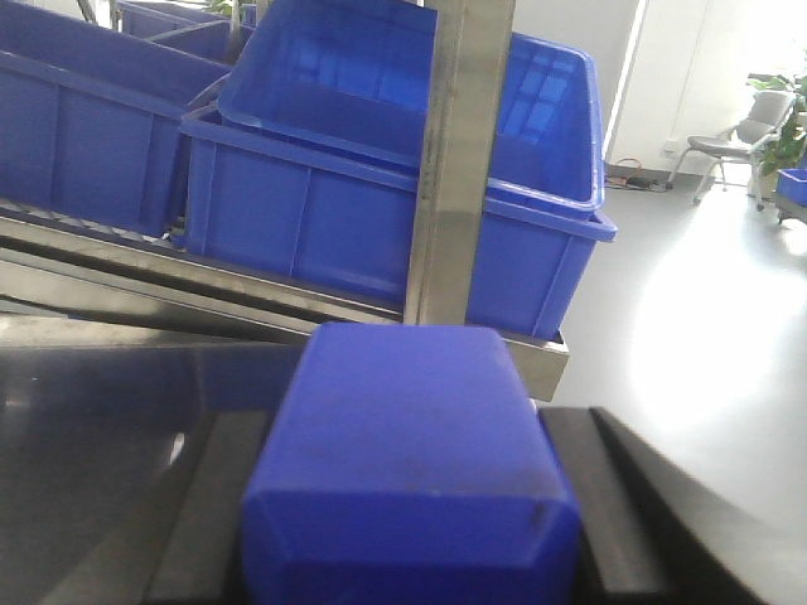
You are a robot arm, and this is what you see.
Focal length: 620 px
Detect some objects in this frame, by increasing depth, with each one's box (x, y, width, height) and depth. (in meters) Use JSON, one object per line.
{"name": "blue plastic bin", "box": [182, 110, 435, 229], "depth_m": 0.652}
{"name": "blue plastic bin", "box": [0, 0, 228, 236], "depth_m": 0.674}
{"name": "blue plastic bin", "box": [218, 0, 386, 218], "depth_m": 0.877}
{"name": "blue plastic bin", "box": [149, 20, 104, 42], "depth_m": 1.089}

